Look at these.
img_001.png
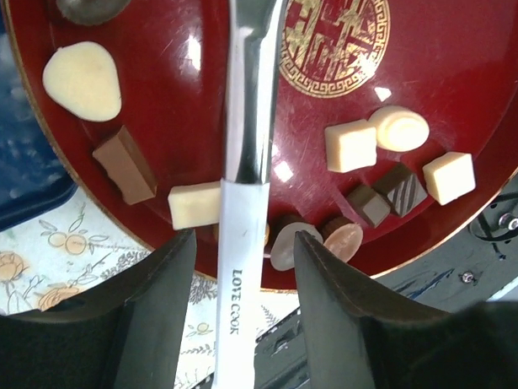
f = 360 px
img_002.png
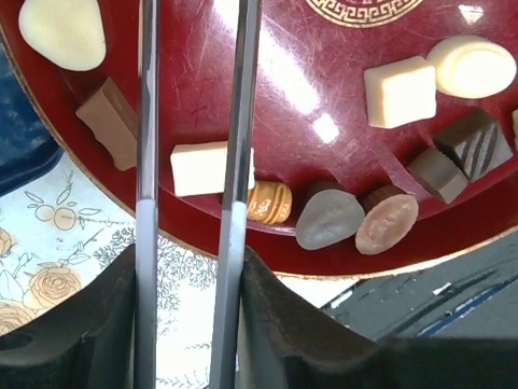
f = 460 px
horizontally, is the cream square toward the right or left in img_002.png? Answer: right
